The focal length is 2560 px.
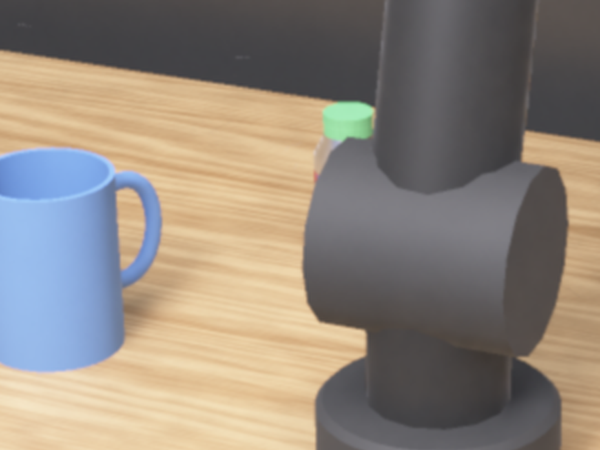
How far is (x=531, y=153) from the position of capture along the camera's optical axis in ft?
5.586

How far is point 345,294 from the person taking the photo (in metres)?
1.259

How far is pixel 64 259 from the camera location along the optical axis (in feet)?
4.599

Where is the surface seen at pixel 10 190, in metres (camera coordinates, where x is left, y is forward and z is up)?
(0.162, 1.455, 0.019)

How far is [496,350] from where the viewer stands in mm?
1251

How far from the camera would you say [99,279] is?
141.9 cm

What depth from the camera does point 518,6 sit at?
1.235 metres

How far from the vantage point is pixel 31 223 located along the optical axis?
139.1 cm

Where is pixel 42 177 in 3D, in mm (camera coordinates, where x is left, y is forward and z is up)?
(145, 1460, 27)

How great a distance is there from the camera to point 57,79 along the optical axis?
72.85 inches

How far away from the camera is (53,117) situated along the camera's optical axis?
1782mm

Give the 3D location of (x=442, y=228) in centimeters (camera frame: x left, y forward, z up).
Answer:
(-6.8, 123.1, -0.2)
